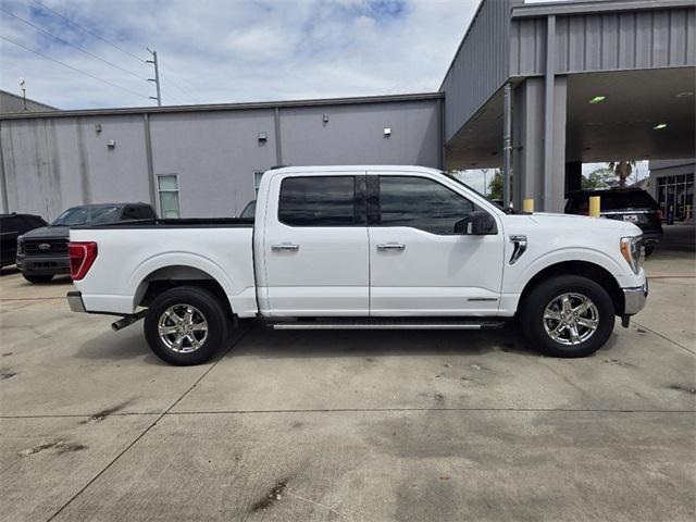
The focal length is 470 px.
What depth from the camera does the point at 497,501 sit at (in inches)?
104

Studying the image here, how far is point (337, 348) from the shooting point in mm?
5387

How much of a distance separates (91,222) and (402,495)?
36.0 ft

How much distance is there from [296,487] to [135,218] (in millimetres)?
10892

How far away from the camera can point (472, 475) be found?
2.90 m

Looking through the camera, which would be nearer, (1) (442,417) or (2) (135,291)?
(1) (442,417)

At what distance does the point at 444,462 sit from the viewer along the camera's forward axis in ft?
10.00

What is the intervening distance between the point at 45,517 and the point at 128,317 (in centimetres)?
272

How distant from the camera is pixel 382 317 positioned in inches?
192

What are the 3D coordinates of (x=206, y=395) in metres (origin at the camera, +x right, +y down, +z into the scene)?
(-1.27, 1.20, 4.20)

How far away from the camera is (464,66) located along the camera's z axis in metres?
11.5

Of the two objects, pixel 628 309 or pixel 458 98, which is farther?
pixel 458 98

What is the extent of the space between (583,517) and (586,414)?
132 centimetres

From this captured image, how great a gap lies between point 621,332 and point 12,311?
30.7 ft

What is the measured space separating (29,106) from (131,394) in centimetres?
2094

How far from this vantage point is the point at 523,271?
4.75 m

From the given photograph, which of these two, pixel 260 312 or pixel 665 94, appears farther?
pixel 665 94

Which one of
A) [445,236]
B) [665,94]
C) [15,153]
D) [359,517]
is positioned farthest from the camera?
[15,153]

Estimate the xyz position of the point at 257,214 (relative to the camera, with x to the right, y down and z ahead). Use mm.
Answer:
(-937, -477, 4859)

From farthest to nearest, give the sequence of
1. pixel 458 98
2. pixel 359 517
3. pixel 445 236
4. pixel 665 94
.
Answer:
1. pixel 458 98
2. pixel 665 94
3. pixel 445 236
4. pixel 359 517

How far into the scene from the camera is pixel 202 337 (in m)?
5.01

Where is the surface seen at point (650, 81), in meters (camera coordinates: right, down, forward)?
(6.00, -3.57, 9.33)

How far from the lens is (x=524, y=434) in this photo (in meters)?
3.38
